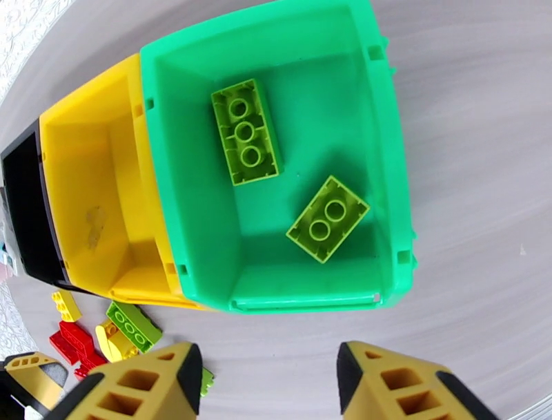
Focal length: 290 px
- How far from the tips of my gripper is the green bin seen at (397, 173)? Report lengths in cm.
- 8.4 cm
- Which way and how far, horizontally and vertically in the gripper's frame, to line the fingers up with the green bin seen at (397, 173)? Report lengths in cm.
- right by 4.8 cm and up by 4.8 cm
